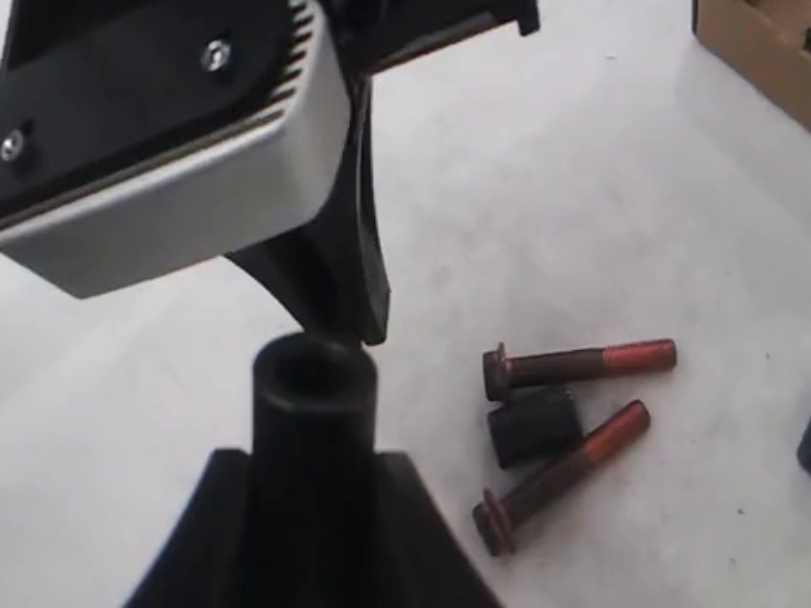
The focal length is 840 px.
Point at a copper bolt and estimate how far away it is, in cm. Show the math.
Location: (500, 517)
Endpoints: (481, 537), (627, 405)
Apparent size = √((627 − 481)² + (537 − 405)²) = 197 px
Physical size ≈ 6.9 cm
Distance from the camera = focal length × physical size ÷ apparent size = 840 × 6.9 ÷ 197 = 29.4 cm
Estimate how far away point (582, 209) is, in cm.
34.7
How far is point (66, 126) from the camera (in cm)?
14.4
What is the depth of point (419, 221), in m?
0.37
